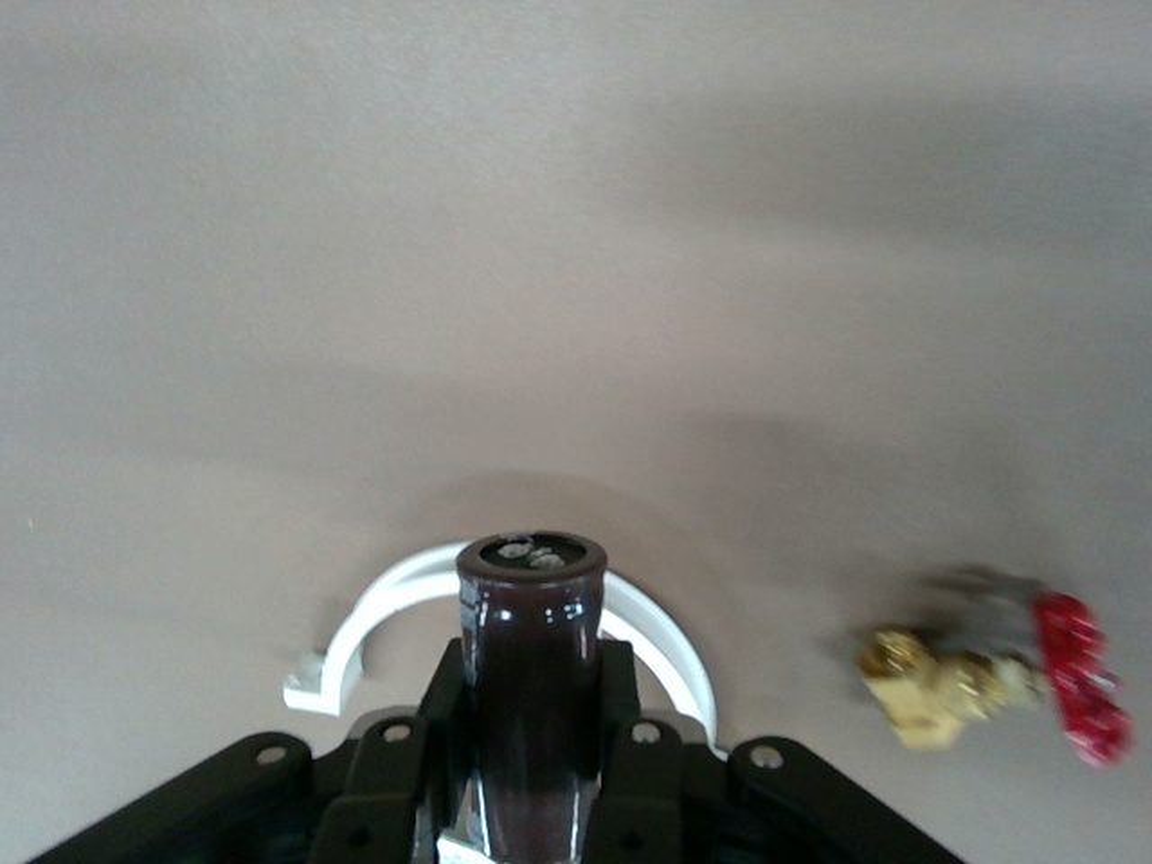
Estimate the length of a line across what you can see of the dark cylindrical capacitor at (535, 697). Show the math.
Actual span ~ 2.4 cm
Endpoints: (472, 697), (596, 697)
Span in the image = 596 - 472 = 124 px
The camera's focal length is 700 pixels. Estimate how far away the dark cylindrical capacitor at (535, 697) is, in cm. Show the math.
Distance = focal length * actual span / span in the image = 700 * 2.4 / 124 = 13.5 cm
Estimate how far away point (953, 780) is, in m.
0.281
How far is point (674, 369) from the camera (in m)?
0.232
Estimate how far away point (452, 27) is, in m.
0.202
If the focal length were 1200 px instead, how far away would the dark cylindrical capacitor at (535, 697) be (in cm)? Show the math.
Distance = focal length * actual span / span in the image = 1200 * 2.4 / 124 = 23.2 cm
